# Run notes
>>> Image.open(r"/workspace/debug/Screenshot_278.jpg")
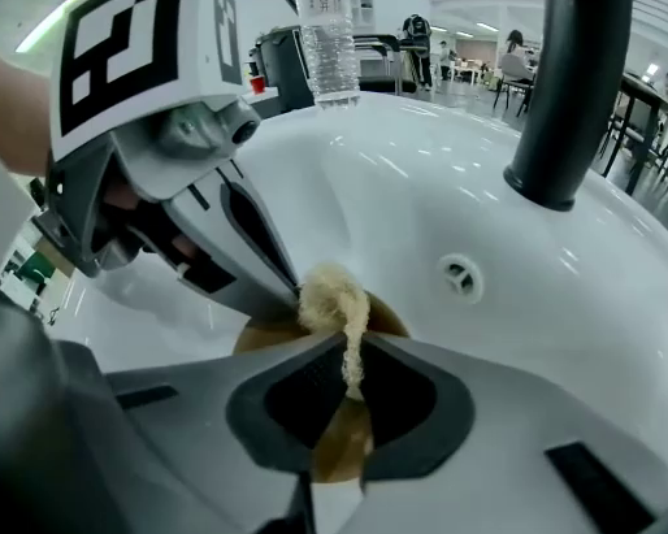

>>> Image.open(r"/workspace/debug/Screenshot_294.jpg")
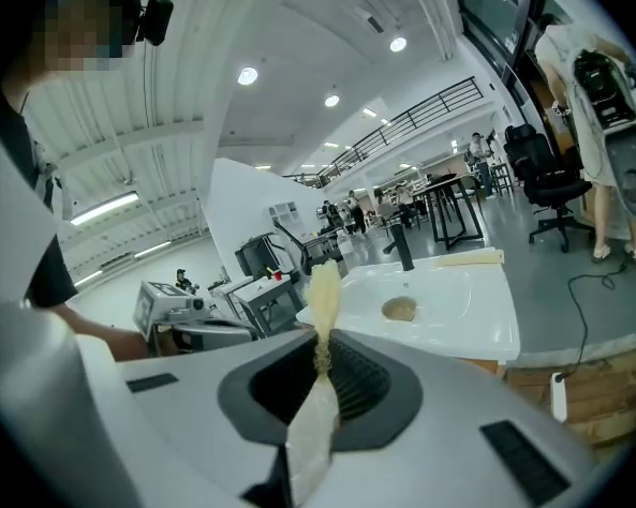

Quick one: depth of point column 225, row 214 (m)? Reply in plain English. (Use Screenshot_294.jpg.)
Point column 225, row 214 has a depth from the camera of 3.135 m.
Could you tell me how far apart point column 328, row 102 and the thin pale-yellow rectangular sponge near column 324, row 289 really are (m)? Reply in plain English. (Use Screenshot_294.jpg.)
Point column 328, row 102 and the thin pale-yellow rectangular sponge near column 324, row 289 sit about 6.725 m from each other.
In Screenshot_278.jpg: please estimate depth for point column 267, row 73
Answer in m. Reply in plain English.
The estimated depth of point column 267, row 73 from the camera is 1.592 m.
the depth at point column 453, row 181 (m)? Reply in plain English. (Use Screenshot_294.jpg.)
Point column 453, row 181 lies at roughly 1.326 m from the camera.
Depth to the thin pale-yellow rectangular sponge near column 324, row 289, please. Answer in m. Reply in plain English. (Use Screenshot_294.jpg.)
The z-distance from the camera to the thin pale-yellow rectangular sponge near column 324, row 289 is 0.125 m.
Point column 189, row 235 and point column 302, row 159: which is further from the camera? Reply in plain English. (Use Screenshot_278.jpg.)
Seen from the camera, of point column 189, row 235 and point column 302, row 159 the further one is point column 302, row 159.
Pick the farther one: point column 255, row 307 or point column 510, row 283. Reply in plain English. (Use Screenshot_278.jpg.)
Looking at point column 255, row 307 and point column 510, row 283, the one further back is point column 255, row 307.
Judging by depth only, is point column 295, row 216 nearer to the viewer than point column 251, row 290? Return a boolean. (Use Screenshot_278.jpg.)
false
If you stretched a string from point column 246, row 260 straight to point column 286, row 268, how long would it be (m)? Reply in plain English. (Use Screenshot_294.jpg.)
Point column 246, row 260 and point column 286, row 268 are 0.807 m apart.
